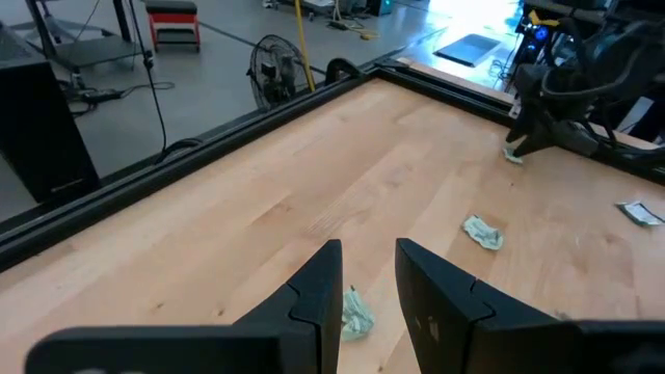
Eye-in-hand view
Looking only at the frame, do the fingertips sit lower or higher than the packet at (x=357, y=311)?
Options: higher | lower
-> higher
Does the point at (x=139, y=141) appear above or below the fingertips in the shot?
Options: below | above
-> above
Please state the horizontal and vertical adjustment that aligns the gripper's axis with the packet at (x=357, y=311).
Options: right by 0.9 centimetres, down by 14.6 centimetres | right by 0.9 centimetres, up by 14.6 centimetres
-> right by 0.9 centimetres, down by 14.6 centimetres
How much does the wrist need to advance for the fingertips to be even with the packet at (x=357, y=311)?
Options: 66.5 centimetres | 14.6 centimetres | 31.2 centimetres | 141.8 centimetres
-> 14.6 centimetres
